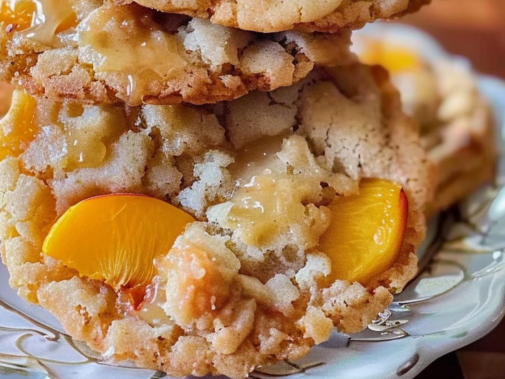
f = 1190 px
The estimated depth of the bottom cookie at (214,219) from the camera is 0.23 metres.
